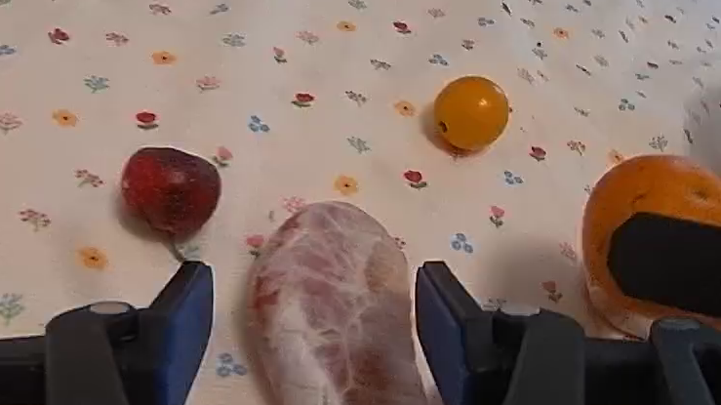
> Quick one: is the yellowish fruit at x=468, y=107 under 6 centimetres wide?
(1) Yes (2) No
1
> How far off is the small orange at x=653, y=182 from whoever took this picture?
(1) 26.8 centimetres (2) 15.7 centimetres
2
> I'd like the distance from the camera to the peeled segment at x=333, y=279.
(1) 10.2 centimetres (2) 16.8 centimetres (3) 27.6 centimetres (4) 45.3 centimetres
2
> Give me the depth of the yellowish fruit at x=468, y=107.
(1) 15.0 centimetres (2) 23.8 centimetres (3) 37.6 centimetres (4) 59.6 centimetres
2
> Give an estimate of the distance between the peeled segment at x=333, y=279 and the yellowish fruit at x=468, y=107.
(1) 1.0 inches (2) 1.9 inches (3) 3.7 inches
3
